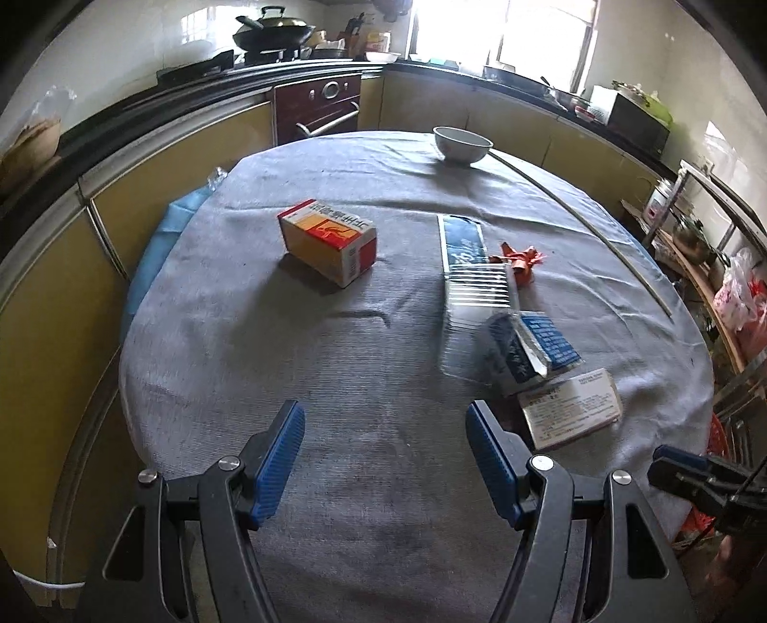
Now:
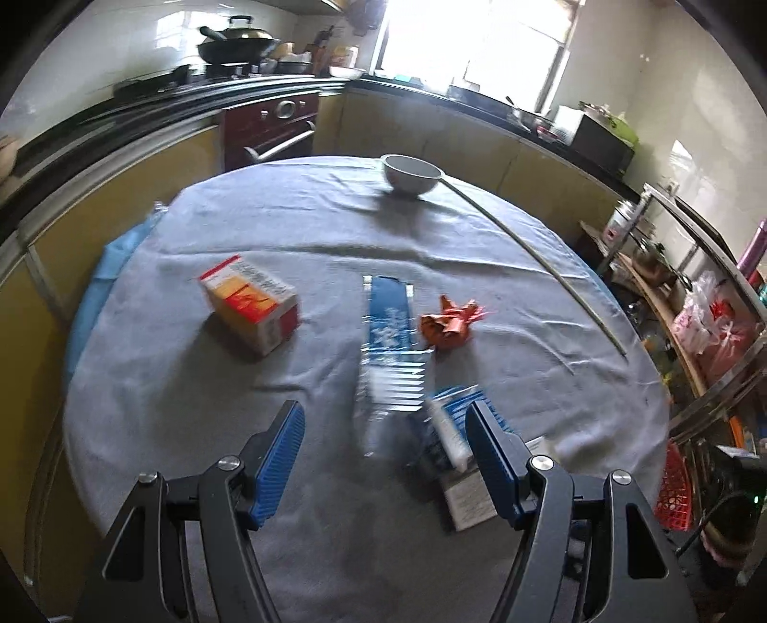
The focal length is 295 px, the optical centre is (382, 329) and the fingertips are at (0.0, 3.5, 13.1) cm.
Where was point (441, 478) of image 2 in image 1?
[519, 396]
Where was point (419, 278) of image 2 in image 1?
[481, 225]
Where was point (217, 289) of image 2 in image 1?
[297, 224]
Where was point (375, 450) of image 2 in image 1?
[456, 369]
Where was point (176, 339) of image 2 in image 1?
[249, 276]
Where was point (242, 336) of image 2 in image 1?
[320, 270]
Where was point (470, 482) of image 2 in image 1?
[546, 402]
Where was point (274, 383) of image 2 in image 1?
[354, 309]
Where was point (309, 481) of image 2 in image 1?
[389, 399]
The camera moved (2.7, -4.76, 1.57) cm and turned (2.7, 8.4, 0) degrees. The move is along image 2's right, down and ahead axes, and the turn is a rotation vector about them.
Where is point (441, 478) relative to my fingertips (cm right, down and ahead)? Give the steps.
In image 1: (519, 396)
Lens distortion: too large to triangulate
Depth ≈ 18.7 cm
Right of the camera ≈ 4.1 cm
Down from the camera ≈ 10.6 cm
Offset = (right, down, depth) - fingertips = (4.1, 10.6, 18.7) - (0.0, 3.5, 13.1) = (4.1, 7.1, 5.6) cm
Between the fingers? no
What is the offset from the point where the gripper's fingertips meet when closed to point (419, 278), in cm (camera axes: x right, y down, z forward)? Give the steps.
In image 1: (481, 225)
Lens distortion: too large to triangulate
Depth ≈ 34.8 cm
Right of the camera = (x - centre x) * depth / focal length = (419 - 382) * 34.8 / 295 = 4.4 cm
Down from the camera = (y - centre y) * depth / focal length = (278 - 329) * 34.8 / 295 = -6.0 cm
Offset = (right, down, depth) - fingertips = (4.4, -6.0, 34.8) - (0.0, 3.5, 13.1) = (4.4, -9.5, 21.7) cm
Between the fingers? no
